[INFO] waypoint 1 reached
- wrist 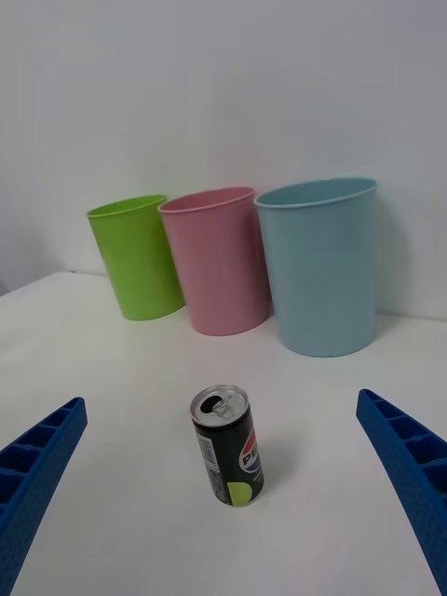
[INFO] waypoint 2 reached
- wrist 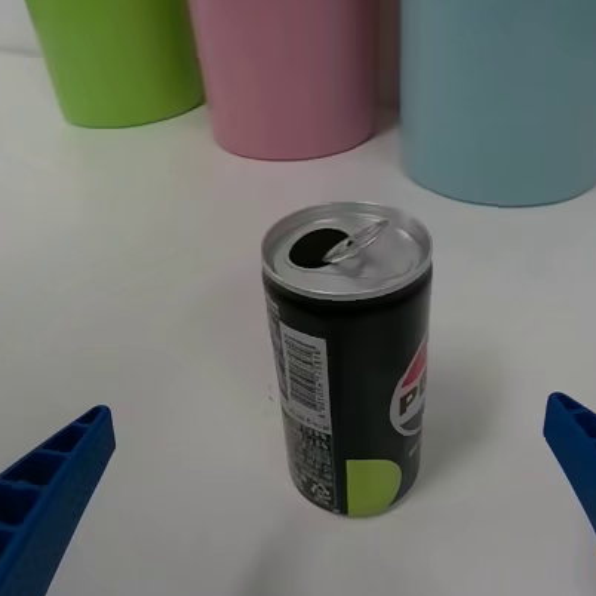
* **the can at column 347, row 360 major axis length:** 11.1 centimeters
